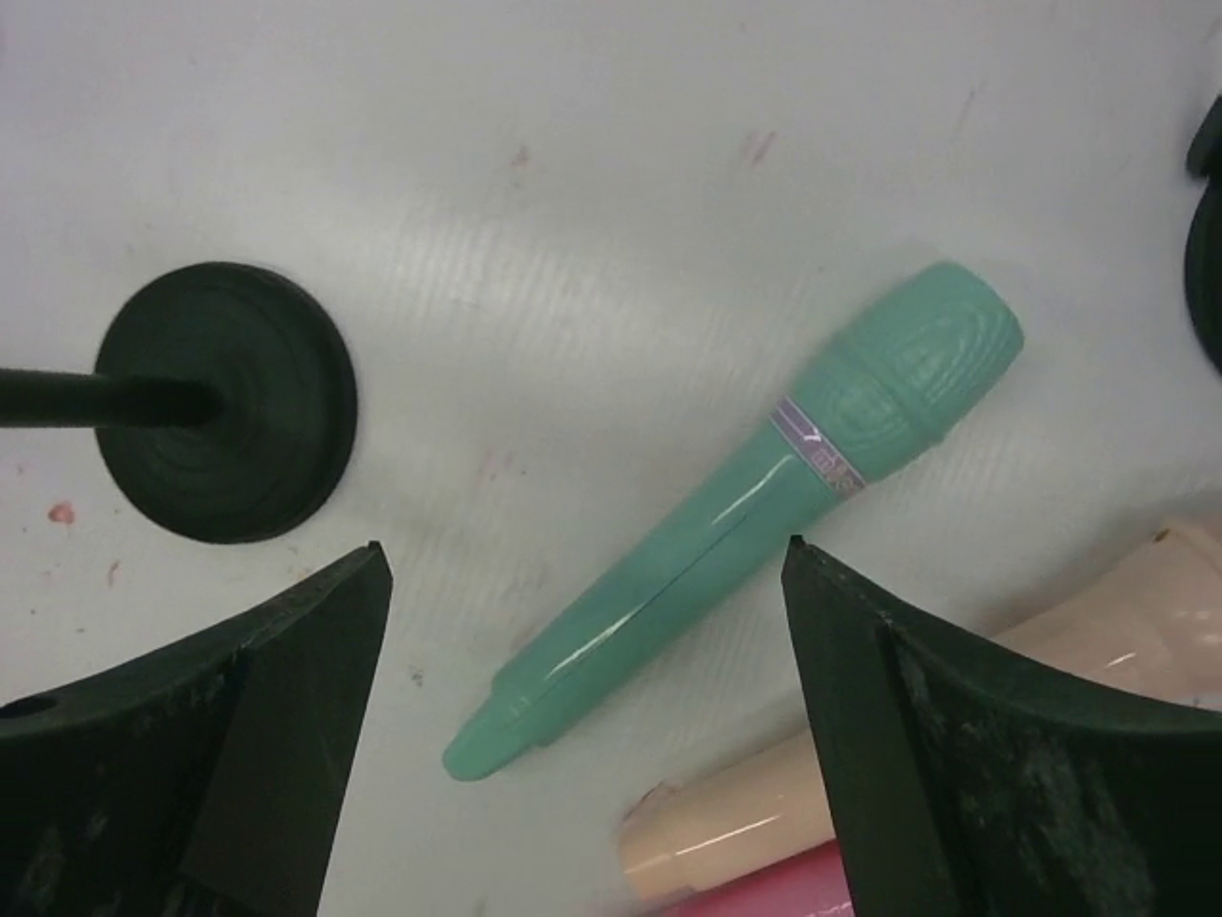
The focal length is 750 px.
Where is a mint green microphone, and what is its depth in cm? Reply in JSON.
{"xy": [923, 354], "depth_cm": 21.3}
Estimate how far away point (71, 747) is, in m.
0.064
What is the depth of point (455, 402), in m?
0.279
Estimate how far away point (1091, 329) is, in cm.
23.7
